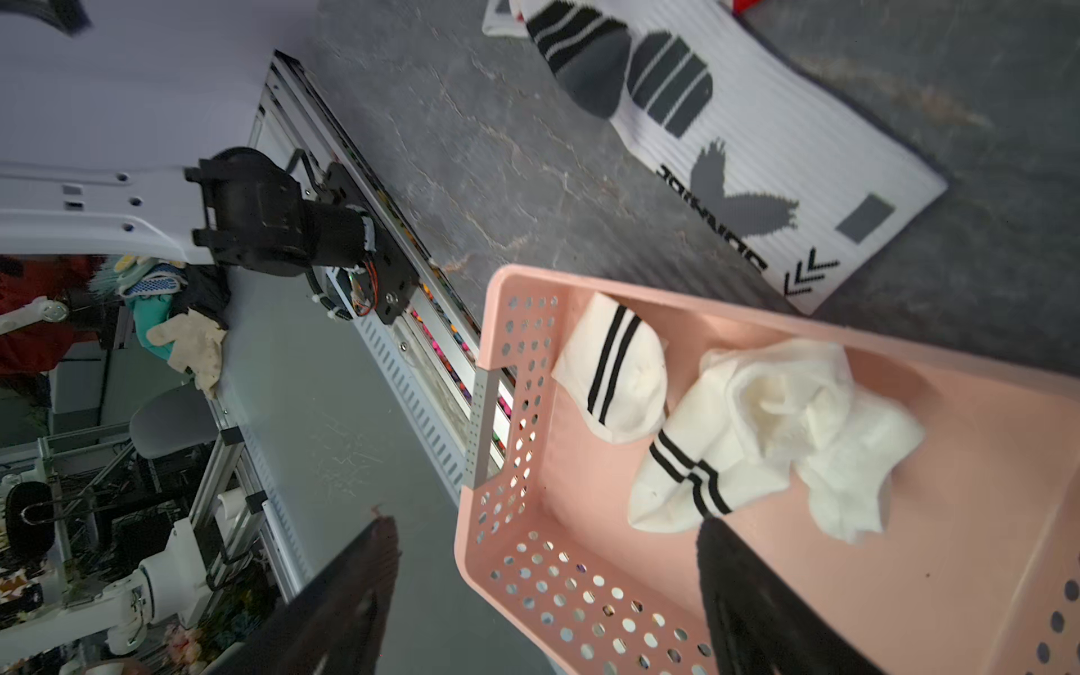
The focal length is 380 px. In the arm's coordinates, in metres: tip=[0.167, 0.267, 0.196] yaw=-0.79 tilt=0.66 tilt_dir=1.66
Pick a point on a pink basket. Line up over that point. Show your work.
Pink basket: at (496, 328)
Spot straight below the gripper: (679, 401)
Error right in the picture ≈ -0.100 m
Error up in the picture ≈ 0.041 m
Picture right, in the arm's axes = (cos(yaw), sin(yaw)) = (cos(-0.79), sin(-0.79)) = (0.704, -0.710)
Picture up, in the arm's axes = (-sin(yaw), cos(yaw)) = (0.710, 0.704)
Move = error right · picture right + error up · picture up = -0.100 · (0.704, -0.710) + 0.041 · (0.710, 0.704) = (-0.041, 0.100) m
Target = tip + move = (0.167, 0.267) + (-0.041, 0.100) = (0.126, 0.367) m
Length of the move = √((-0.041)² + 0.100²) = 0.108 m
Lined up before moving (within 0.02 m)? 0.108 ≥ 0.02, so no
